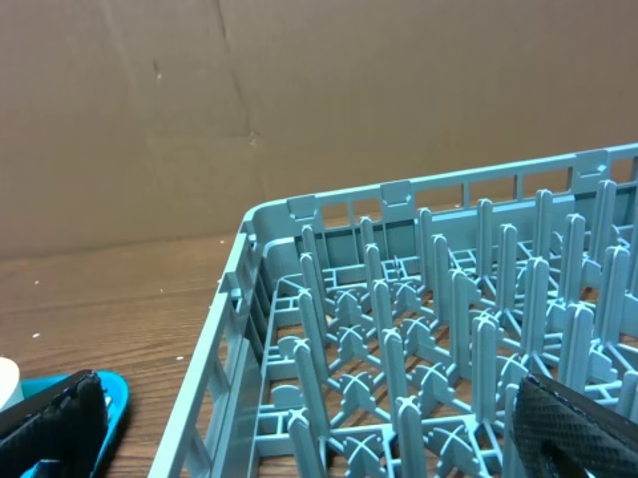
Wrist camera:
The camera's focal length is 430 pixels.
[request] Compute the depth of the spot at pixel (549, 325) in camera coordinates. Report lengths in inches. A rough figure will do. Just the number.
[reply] 13
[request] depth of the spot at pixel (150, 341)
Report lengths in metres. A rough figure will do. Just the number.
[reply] 0.43
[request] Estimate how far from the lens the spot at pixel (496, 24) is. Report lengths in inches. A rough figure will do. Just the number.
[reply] 20
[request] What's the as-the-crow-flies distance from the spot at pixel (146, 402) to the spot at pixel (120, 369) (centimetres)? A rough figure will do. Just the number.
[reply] 6
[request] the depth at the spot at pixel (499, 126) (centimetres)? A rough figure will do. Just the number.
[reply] 56
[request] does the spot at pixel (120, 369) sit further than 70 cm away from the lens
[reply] no
